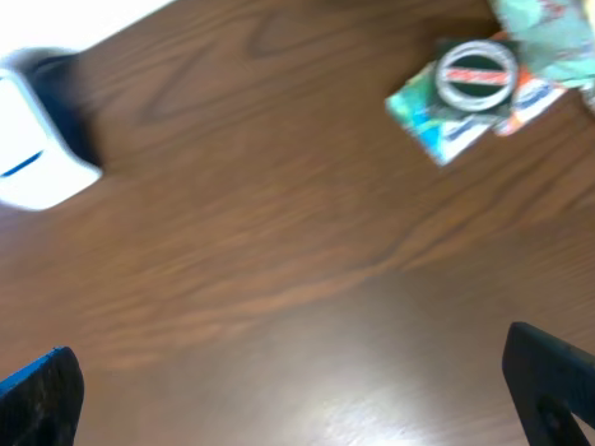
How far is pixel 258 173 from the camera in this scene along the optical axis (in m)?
0.412

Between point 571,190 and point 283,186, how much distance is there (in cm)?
25.0

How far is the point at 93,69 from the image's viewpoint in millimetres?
454

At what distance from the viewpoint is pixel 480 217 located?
0.370m

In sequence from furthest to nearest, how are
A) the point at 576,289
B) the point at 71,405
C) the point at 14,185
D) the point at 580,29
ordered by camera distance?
1. the point at 14,185
2. the point at 576,289
3. the point at 580,29
4. the point at 71,405

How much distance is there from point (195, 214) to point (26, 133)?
17.9 cm

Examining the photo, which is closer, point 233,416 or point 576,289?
point 576,289

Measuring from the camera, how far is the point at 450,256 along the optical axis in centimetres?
37.4

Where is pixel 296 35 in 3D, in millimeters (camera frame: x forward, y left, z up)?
(410, 2, 188)

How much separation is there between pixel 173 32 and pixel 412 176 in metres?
0.293

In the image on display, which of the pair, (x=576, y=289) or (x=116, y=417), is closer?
(x=576, y=289)

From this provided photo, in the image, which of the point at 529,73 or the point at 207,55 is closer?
the point at 529,73

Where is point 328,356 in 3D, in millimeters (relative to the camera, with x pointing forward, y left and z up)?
(391, -28, -125)

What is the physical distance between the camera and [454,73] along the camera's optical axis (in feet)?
1.083

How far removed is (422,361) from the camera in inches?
14.76

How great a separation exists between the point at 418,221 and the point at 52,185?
1.174 feet

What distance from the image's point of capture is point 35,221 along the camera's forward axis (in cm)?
46.2

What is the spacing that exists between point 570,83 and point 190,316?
39.5 centimetres

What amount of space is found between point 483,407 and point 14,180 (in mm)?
484

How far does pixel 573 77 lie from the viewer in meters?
0.330

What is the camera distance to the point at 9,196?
1.305 feet

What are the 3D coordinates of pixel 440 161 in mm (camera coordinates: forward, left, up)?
(378, -128, 56)

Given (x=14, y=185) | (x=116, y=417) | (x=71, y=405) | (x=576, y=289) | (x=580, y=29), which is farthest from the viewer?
(x=116, y=417)
